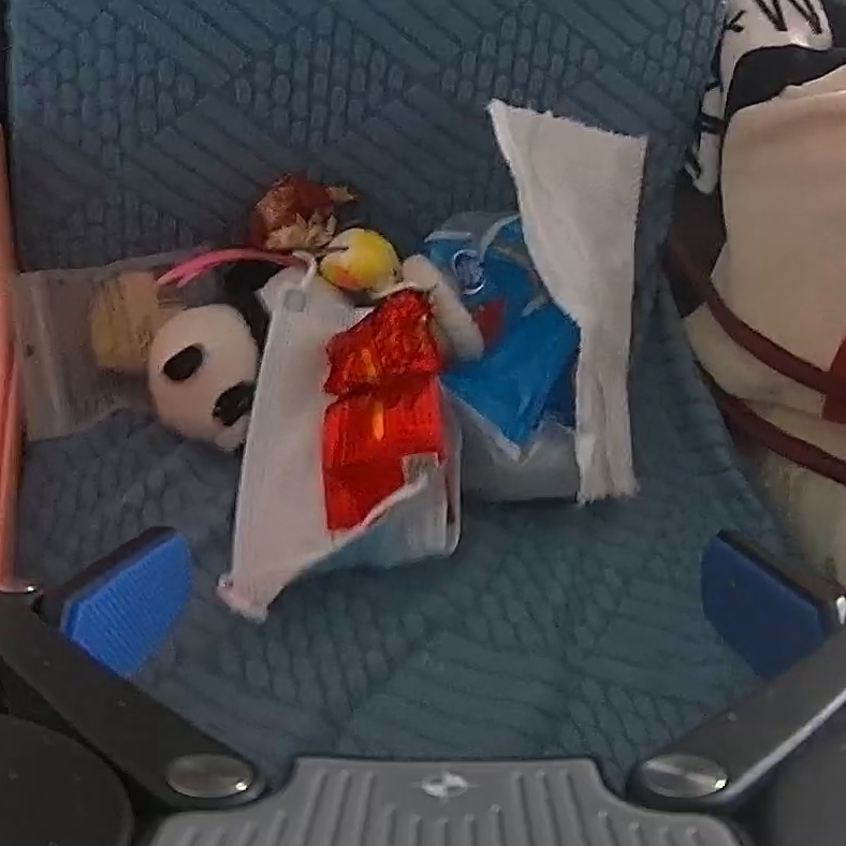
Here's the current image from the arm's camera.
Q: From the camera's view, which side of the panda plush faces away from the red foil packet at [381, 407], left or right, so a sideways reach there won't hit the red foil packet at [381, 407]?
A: left
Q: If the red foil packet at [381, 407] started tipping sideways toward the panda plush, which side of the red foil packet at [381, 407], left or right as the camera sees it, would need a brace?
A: left
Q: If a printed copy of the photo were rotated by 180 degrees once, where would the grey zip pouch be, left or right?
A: right
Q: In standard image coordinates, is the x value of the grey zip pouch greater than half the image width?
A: no
